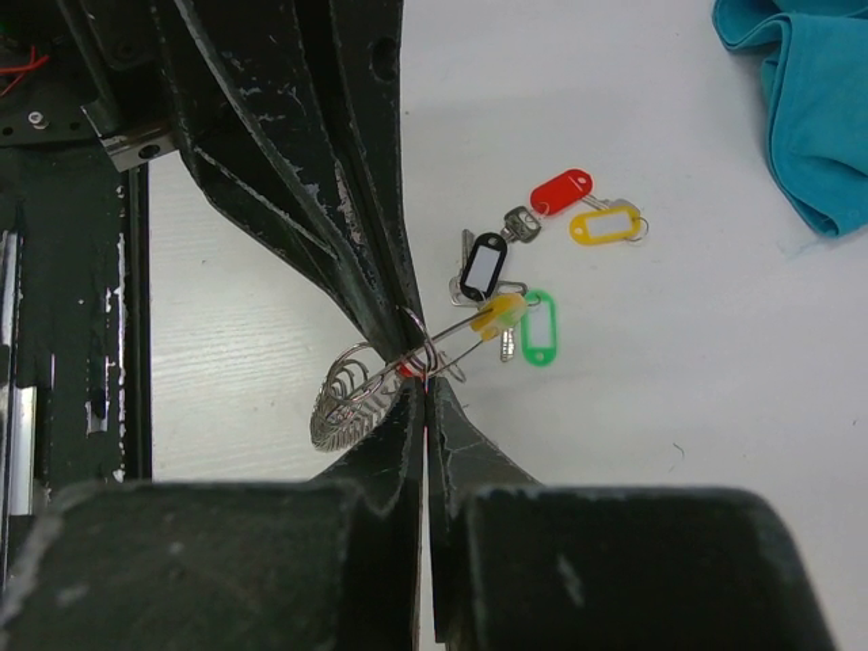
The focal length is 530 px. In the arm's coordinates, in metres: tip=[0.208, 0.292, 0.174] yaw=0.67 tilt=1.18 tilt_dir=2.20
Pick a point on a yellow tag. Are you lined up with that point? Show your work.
Yellow tag: at (613, 224)
Spot straight below the gripper: (403, 437)
Error right in the picture ~ 0.138 m
Error up in the picture ~ 0.141 m
Picture right, in the arm's axes = (cos(yaw), sin(yaw)) = (cos(0.67), sin(0.67)) = (0.784, 0.621)
Picture up, in the arm's axes = (-sin(yaw), cos(yaw)) = (-0.621, 0.784)
Move = error right * picture right + error up * picture up = 0.138 * (0.784, 0.621) + 0.141 * (-0.621, 0.784) = (0.021, 0.196) m
Goal = tip + move = (0.208, 0.292) + (0.021, 0.196) = (0.229, 0.488) m
Length of the move = sqrt(0.021**2 + 0.196**2) = 0.197 m
Lined up (within 0.02 m)? 0.197 >= 0.02, so no
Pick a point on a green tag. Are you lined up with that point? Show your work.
Green tag: at (540, 318)
Spot straight below the gripper: (403, 437)
Error right in the picture ~ 0.084 m
Error up in the picture ~ 0.074 m
Picture right, in the arm's axes = (cos(yaw), sin(yaw)) = (cos(0.67), sin(0.67)) = (0.784, 0.621)
Picture up, in the arm's axes = (-sin(yaw), cos(yaw)) = (-0.621, 0.784)
Move = error right * picture right + error up * picture up = 0.084 * (0.784, 0.621) + 0.074 * (-0.621, 0.784) = (0.020, 0.110) m
Goal = tip + move = (0.208, 0.292) + (0.020, 0.110) = (0.228, 0.402) m
Length of the move = sqrt(0.020**2 + 0.110**2) = 0.112 m
Lined up (within 0.02 m)? 0.112 >= 0.02, so no
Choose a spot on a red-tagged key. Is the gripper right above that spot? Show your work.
Red-tagged key: at (571, 186)
Spot straight below the gripper: (403, 437)
Error right in the picture ~ 0.110 m
Error up in the picture ~ 0.167 m
Picture right, in the arm's axes = (cos(yaw), sin(yaw)) = (cos(0.67), sin(0.67)) = (0.784, 0.621)
Picture up, in the arm's axes = (-sin(yaw), cos(yaw)) = (-0.621, 0.784)
Move = error right * picture right + error up * picture up = 0.110 * (0.784, 0.621) + 0.167 * (-0.621, 0.784) = (-0.017, 0.199) m
Goal = tip + move = (0.208, 0.292) + (-0.017, 0.199) = (0.191, 0.491) m
Length of the move = sqrt((-0.017)**2 + 0.199**2) = 0.200 m
Lined up (within 0.02 m)? 0.200 >= 0.02, so no
